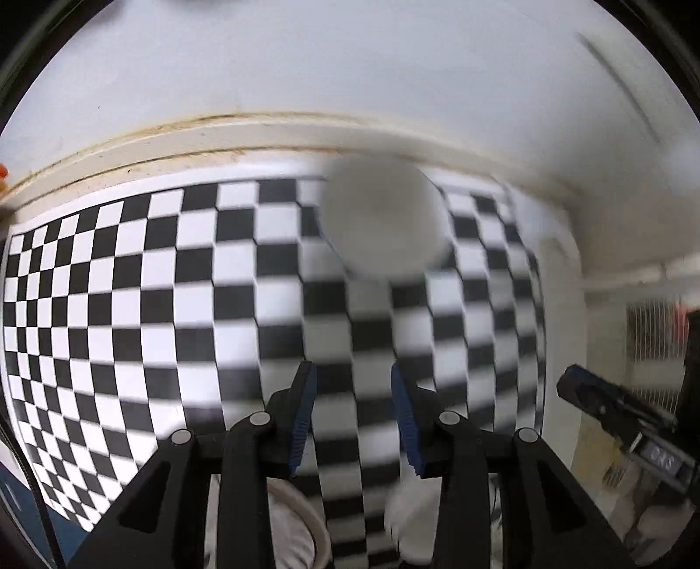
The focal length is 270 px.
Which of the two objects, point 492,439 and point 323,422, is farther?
point 323,422

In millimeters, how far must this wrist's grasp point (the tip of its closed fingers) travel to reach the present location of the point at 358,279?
146

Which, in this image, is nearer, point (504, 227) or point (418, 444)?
point (418, 444)

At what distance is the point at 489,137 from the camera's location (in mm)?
282

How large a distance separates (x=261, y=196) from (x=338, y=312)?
14.5 centimetres

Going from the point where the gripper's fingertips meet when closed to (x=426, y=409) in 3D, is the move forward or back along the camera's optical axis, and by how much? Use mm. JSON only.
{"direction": "back", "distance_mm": 49}

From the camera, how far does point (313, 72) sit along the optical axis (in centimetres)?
19.5

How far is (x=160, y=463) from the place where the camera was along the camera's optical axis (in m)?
0.052

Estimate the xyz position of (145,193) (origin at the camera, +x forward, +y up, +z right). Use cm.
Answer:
(22.5, 12.4, -23.9)

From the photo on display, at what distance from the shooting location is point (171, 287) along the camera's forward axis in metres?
0.225

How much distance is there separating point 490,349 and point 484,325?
3.1cm

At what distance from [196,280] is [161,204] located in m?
0.105

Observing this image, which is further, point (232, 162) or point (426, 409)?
point (232, 162)

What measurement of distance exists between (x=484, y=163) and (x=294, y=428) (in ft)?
1.327

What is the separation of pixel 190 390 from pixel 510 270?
0.411m

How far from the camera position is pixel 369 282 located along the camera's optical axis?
0.879 feet

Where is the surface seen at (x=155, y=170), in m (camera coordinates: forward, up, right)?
(0.236, 0.160, -0.241)

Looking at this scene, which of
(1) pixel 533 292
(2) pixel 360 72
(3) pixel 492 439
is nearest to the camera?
(3) pixel 492 439

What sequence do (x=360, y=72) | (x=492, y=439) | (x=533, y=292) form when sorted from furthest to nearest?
1. (x=533, y=292)
2. (x=360, y=72)
3. (x=492, y=439)

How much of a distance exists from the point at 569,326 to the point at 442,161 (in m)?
0.353

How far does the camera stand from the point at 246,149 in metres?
0.261

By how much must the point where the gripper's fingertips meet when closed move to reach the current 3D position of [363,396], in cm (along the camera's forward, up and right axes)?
(12.2, -6.0, 1.2)

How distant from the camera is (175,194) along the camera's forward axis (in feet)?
0.763

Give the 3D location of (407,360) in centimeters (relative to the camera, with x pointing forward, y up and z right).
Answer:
(26.9, -6.2, 5.7)

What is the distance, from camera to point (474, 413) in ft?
0.918

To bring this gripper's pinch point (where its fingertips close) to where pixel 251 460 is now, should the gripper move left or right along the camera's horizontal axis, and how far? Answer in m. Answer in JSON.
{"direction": "left", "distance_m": 0.027}

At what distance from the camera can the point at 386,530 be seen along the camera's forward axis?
0.235 meters
